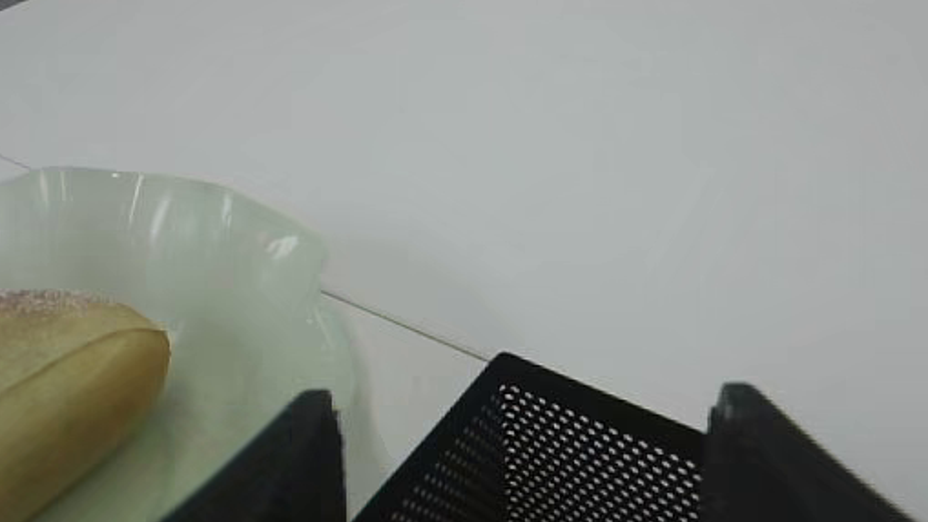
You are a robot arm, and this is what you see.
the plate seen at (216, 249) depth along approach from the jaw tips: 203 millimetres
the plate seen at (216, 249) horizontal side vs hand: left
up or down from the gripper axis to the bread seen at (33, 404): down
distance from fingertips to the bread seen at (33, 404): 199 millimetres
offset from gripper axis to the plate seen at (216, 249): left 109 millimetres, down 73 millimetres
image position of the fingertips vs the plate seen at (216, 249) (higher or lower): lower
